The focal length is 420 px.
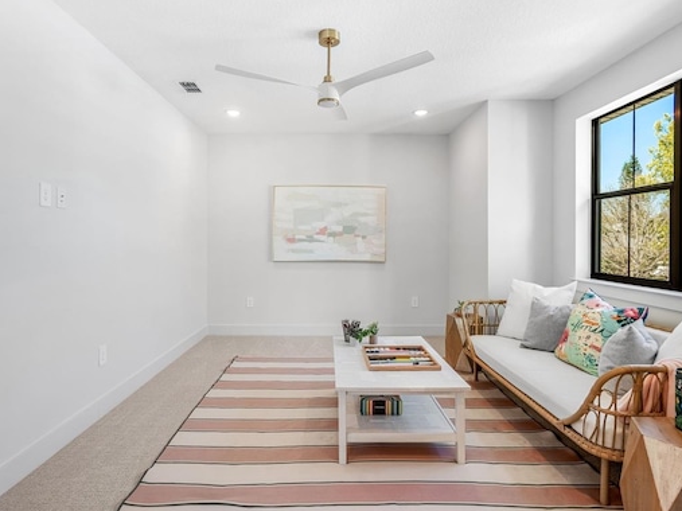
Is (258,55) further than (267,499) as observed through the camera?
Yes

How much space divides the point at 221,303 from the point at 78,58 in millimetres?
3140

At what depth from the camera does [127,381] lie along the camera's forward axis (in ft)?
10.1

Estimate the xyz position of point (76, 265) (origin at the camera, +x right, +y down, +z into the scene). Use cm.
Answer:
(-158, 6, 245)

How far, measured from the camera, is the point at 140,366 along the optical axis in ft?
10.8

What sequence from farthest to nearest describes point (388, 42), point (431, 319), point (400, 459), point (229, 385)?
point (431, 319) > point (229, 385) > point (388, 42) > point (400, 459)

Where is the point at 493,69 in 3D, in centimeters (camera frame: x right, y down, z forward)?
(114, -140, 314)

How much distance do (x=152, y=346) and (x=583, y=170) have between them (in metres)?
3.94

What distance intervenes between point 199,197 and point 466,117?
304 centimetres

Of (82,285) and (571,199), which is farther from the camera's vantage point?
(571,199)

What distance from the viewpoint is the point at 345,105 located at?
393 cm

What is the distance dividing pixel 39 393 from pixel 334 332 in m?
3.28

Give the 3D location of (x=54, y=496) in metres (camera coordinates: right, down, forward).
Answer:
(-1.31, 1.10, 1.89)

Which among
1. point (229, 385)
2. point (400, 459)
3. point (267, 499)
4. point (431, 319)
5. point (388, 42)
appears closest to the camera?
point (267, 499)

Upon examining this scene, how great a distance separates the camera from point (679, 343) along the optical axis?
6.67ft

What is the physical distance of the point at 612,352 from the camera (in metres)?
2.20

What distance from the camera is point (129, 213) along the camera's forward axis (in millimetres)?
3091

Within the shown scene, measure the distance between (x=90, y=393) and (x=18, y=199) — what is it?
1.31m

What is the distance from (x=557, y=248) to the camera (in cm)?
382

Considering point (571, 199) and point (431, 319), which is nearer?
point (571, 199)

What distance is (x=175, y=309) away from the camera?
4041 millimetres

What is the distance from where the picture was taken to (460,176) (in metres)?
4.64

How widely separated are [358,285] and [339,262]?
0.36 metres
